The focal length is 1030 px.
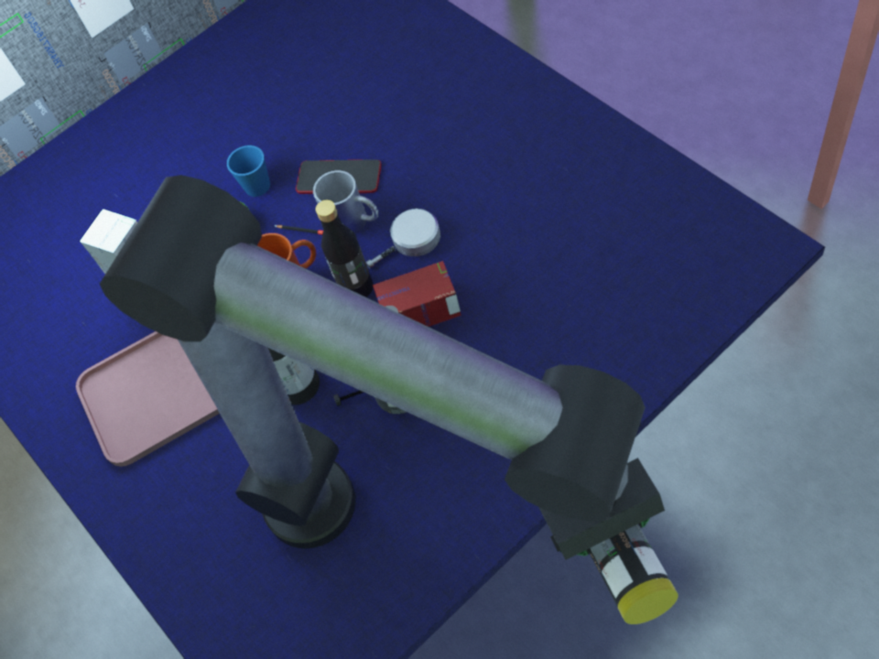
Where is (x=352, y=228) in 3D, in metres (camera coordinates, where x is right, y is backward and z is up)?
(-0.156, -1.858, 0.182)

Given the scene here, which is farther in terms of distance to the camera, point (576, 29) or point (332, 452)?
point (576, 29)

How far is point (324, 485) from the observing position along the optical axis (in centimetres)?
154.2

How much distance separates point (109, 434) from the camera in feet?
5.684

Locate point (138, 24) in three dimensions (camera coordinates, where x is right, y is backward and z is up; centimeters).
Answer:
(-60.7, -208.6, 61.7)

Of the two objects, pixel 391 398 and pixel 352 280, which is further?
pixel 352 280

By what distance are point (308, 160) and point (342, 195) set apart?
136 mm

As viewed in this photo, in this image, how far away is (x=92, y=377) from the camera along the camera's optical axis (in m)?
1.795

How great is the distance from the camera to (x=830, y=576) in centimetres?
233.1

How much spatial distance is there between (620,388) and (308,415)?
792 mm

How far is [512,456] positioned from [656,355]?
2.323ft

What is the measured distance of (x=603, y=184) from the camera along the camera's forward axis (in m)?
1.849

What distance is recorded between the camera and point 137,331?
183.4cm

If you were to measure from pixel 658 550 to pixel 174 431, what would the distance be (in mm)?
1239

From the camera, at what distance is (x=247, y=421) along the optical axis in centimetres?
123.5

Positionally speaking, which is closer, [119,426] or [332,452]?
[332,452]

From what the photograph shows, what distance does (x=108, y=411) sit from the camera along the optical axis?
1756 mm

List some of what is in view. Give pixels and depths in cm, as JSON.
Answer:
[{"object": "phone", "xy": [357, 168], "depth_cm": 194.1}, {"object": "can", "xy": [415, 232], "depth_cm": 181.2}]
